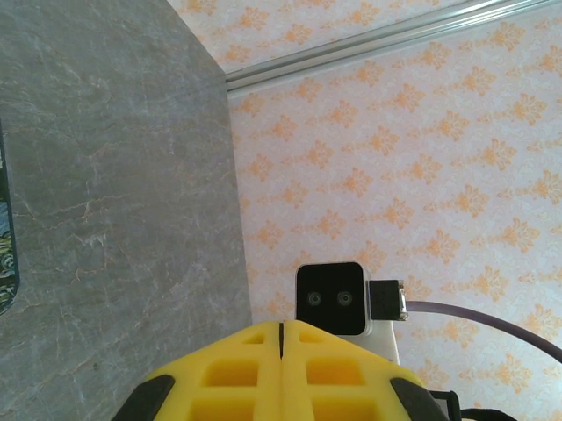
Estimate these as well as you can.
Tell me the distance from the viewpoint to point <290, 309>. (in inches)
25.6 inches
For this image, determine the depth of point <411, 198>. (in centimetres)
62.5 centimetres
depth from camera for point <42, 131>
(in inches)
10.4 inches
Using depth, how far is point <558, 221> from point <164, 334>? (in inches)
24.4 inches
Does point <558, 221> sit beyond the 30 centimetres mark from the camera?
yes
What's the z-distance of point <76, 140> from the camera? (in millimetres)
295 millimetres
